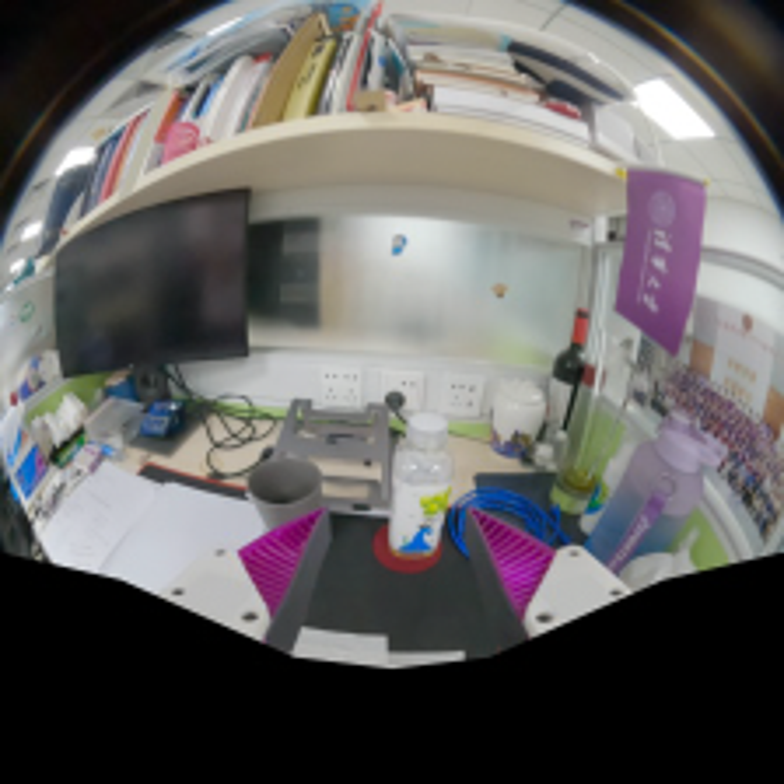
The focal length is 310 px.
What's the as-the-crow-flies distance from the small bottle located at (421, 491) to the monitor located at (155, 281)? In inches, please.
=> 23.1
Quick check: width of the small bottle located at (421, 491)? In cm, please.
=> 5.2
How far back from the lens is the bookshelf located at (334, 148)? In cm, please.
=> 28.7
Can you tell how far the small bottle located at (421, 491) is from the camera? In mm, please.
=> 268
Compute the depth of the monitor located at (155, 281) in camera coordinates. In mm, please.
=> 420
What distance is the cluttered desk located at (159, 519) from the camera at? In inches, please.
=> 12.5
